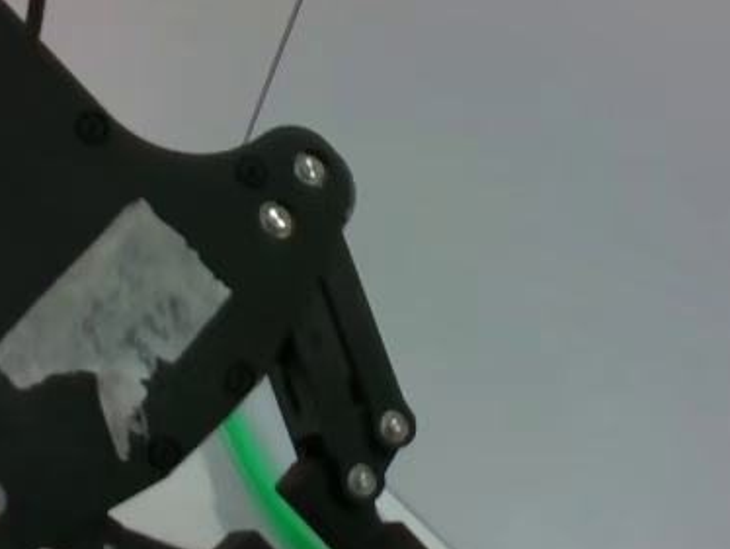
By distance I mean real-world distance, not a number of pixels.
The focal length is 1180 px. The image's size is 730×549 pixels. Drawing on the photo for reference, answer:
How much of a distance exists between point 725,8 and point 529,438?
19.4 cm

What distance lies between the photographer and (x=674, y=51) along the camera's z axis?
473mm

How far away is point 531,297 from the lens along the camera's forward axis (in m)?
0.52

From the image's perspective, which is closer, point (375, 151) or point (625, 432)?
point (625, 432)

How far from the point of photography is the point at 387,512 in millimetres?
566

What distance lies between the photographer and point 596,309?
0.50 metres

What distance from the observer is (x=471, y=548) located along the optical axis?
1.811 feet

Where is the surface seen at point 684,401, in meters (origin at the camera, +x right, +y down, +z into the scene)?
(0.126, 0.050, 0.473)

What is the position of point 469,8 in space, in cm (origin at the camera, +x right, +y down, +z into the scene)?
(4.6, -11.9, 54.3)

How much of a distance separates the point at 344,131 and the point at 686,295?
20.4 centimetres

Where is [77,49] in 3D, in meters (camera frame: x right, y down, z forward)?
(-0.186, -0.145, 0.767)

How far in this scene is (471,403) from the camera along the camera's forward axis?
0.55m

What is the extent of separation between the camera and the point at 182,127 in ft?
2.28

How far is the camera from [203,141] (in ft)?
2.24

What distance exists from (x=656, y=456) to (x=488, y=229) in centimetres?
12.5

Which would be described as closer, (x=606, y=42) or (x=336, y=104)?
(x=606, y=42)

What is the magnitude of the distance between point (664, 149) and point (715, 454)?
12.1 cm

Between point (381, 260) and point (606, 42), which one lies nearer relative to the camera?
point (606, 42)

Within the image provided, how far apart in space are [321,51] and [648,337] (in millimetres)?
234

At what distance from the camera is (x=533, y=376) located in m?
0.52

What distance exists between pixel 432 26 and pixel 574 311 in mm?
152
